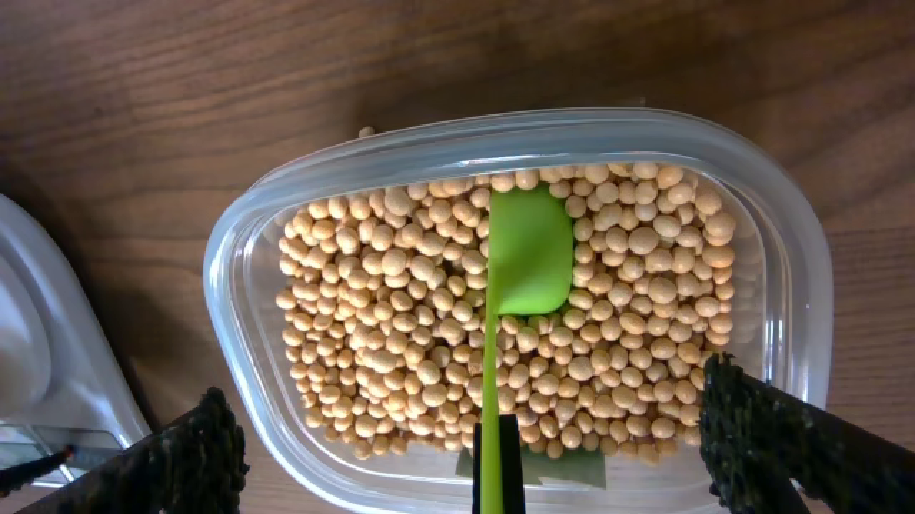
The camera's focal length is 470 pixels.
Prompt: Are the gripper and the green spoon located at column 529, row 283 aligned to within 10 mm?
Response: No.

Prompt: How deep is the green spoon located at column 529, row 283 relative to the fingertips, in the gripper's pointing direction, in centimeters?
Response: 4.5 cm.

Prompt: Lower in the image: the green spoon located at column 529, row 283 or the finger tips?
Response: The finger tips.

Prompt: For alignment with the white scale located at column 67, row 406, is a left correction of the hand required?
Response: Yes.

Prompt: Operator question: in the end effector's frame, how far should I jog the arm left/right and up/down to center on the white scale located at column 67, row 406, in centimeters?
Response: Left by 22.3 cm / down by 11.9 cm.

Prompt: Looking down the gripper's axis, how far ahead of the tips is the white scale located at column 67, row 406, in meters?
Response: 0.131 m.

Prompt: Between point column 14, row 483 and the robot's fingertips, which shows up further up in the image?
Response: The robot's fingertips.

